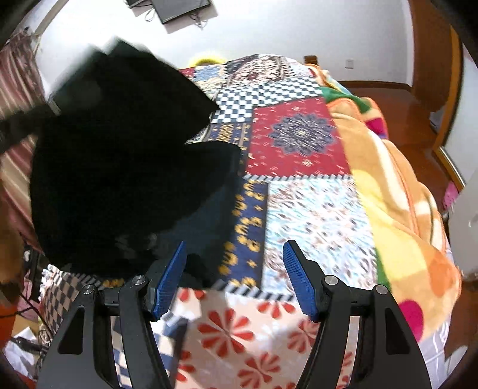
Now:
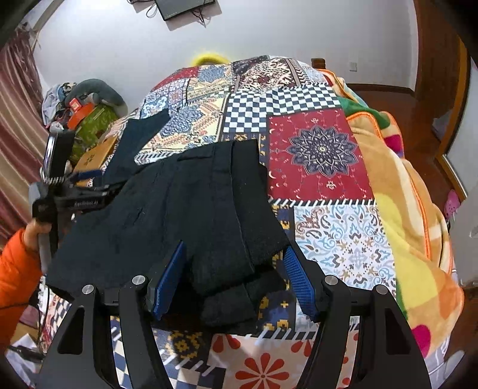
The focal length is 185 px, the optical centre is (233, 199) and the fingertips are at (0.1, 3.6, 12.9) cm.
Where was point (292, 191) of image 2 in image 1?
[269, 168]
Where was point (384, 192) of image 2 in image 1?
[363, 168]
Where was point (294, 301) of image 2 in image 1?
[262, 261]
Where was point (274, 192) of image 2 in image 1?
[252, 170]
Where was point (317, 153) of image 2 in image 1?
[296, 136]
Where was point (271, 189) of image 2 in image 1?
[249, 168]
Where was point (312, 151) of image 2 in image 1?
[292, 134]
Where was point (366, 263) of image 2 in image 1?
[341, 231]
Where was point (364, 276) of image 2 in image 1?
[338, 243]
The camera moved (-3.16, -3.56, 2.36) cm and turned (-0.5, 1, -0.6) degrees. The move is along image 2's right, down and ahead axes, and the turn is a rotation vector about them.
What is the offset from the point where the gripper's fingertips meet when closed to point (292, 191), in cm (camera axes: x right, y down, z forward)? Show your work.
In image 1: (269, 168)
Lens distortion: small
Corrected for the turn = (269, 168) rotated by (0.5, -1, 0.6) degrees = (266, 167)
Disparity in x = 266 - 292 = -26 px
Pixels from centre = 266 - 233 = 33 px
Depth = (focal length * move right - pixels from centre * move ahead) / disparity = (185 * (-3.16) - 33 * 2.36) / (-26) = (-584.6 - 77.88) / (-26) = -662.48 / (-26) = 25.5 cm
Right of the camera ~ 8.5 cm
Down from the camera ~ -1.1 cm
From the fingertips = (right, down, depth) - fingertips = (8.5, -1.1, 25.5) - (0.1, 3.6, 12.9) = (8.4, -4.7, 12.6) cm
Is that point where the fingertips would close? no
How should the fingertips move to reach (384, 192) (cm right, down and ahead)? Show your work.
In image 1: (363, 168)
Lens distortion: too large to triangulate
Depth ~ 20.4 cm
Right of the camera ~ 22.4 cm
Down from the camera ~ -1.0 cm
From the fingertips = (right, down, depth) - fingertips = (22.4, -1.0, 20.4) - (0.1, 3.6, 12.9) = (22.3, -4.6, 7.5) cm
Is that point where the fingertips would close? no
